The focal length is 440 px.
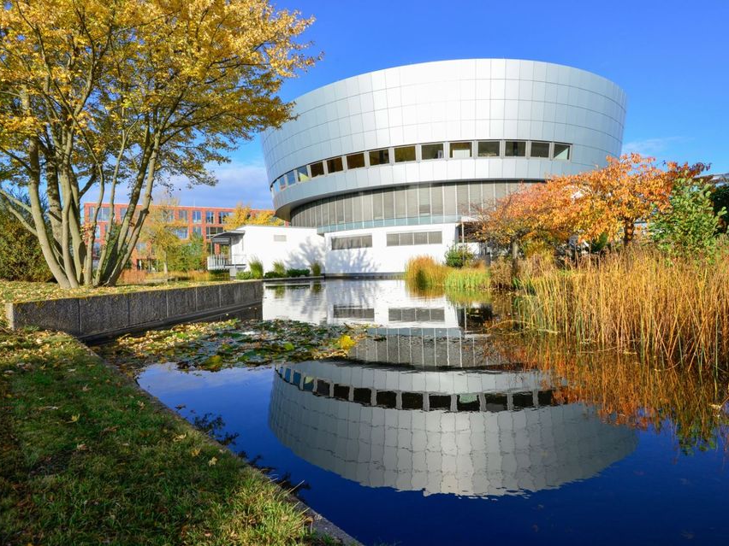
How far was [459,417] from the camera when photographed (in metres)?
4.25

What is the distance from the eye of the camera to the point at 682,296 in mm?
5777

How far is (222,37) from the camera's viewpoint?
1003 cm

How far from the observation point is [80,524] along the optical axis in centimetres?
217

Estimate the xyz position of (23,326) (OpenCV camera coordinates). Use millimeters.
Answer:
(-5589, 883, 7358)

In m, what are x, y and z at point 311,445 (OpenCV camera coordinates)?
(-0.45, 1.47, 3.77)

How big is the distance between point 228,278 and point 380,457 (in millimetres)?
27187

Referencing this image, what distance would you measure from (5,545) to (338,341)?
6161 mm

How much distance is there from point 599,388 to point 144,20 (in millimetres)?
11442

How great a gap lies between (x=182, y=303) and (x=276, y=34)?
7124 mm

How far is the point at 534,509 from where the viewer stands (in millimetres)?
2677

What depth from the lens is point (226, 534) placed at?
207 centimetres

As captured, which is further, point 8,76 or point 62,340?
point 8,76

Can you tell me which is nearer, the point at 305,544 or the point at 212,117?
the point at 305,544

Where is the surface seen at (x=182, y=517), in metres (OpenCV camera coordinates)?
(-0.91, 1.22, 2.23)

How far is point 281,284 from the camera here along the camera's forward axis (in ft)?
104

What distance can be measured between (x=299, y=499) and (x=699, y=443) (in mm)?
3215

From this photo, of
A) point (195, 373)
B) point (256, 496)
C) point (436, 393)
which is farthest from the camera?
point (195, 373)

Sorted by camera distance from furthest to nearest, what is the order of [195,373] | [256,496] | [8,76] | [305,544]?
1. [8,76]
2. [195,373]
3. [256,496]
4. [305,544]

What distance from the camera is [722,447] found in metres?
3.43

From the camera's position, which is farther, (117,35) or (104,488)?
(117,35)

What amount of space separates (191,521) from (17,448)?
1.69 metres

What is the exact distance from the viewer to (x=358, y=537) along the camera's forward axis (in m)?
2.44
